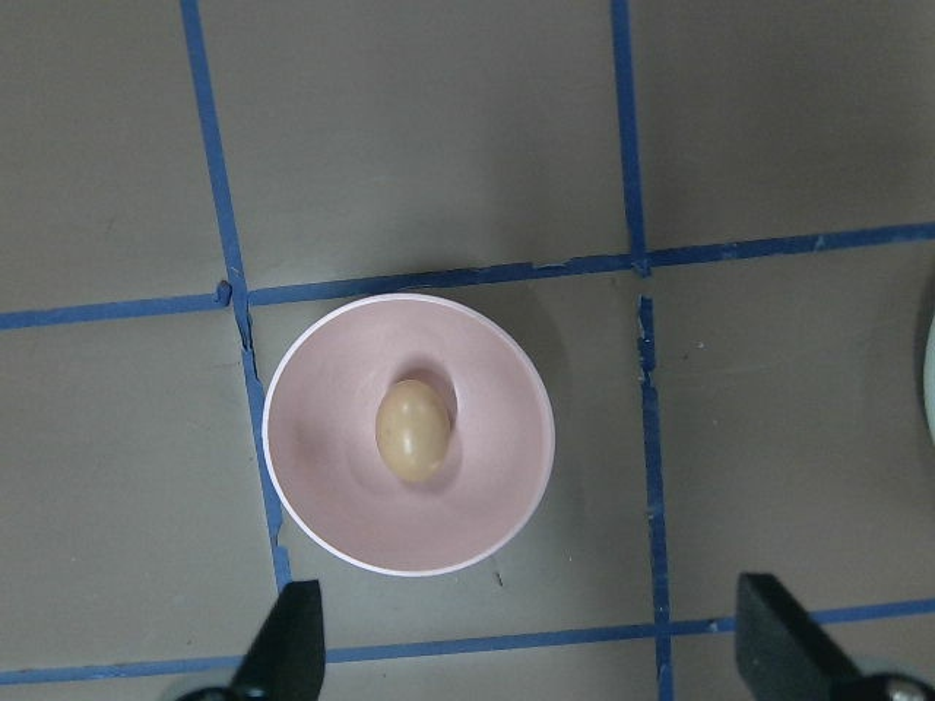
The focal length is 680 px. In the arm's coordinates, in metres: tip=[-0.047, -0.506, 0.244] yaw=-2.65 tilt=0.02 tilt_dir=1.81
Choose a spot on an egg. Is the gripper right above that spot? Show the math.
Egg: pixel (414, 424)
Going straight down, the gripper lands at: (498, 398)
Gap right in the picture ~ -0.047 m
Gap up in the picture ~ -0.010 m
Picture right, in the arm's axes = (cos(yaw), sin(yaw)) = (cos(-2.65), sin(-2.65)) = (-0.882, -0.472)
Picture up, in the arm's axes = (-sin(yaw), cos(yaw)) = (0.472, -0.882)
Move = gap right * picture right + gap up * picture up = -0.047 * (-0.882, -0.472) + (-0.010) * (0.472, -0.882) = (0.037, 0.031) m
Target = tip + move = (-0.047, -0.506) + (0.037, 0.031) = (-0.010, -0.475) m
Distance to move = sqrt(0.037**2 + 0.031**2) = 0.048 m
Lined up (within 0.02 m)? 0.048 >= 0.02, so no
